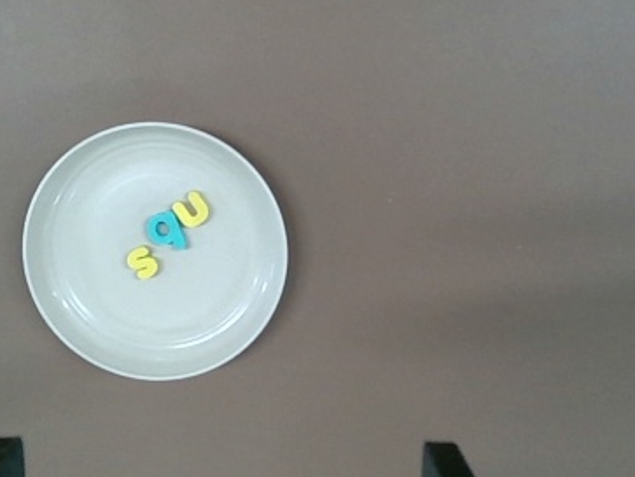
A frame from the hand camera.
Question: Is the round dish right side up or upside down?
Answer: Right side up

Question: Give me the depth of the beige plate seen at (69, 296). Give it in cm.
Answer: 52.0

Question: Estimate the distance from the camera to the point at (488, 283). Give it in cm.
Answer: 54.4

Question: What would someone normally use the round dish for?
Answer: Serving food

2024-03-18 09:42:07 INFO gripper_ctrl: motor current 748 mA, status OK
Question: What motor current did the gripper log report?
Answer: The log reported a motor current of 748 mA.

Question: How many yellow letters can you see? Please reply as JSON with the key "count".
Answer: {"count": 2}

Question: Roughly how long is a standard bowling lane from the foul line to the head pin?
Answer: It is about 18.3 metres, or 60 feet, from the foul line to the head pin.

